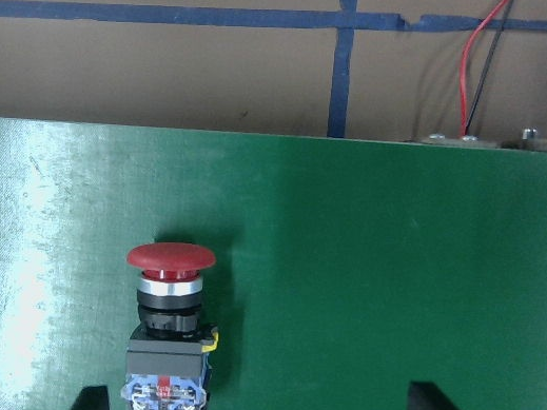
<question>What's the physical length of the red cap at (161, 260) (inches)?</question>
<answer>1.5 in</answer>
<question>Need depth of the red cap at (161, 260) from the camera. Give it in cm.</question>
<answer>21.2 cm</answer>
